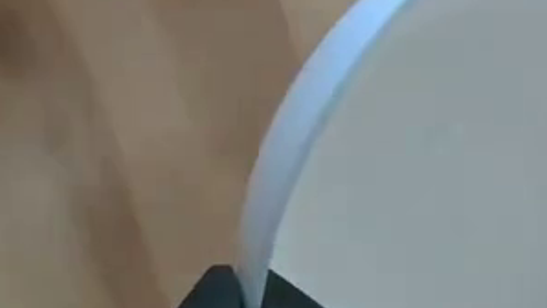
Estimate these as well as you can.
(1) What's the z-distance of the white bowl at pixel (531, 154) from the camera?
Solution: roughly 5.6 in
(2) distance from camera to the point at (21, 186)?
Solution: roughly 8.6 in
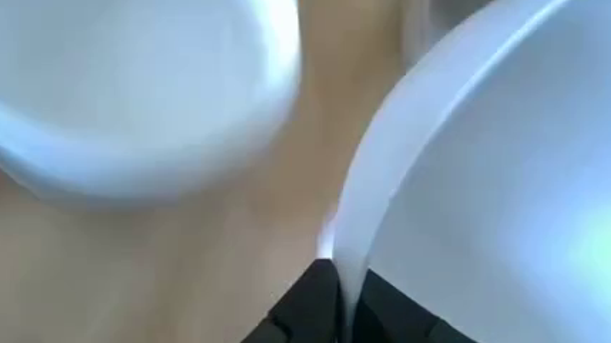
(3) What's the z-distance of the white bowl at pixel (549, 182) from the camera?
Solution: roughly 5.3 in
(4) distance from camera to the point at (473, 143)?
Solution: roughly 4.7 in
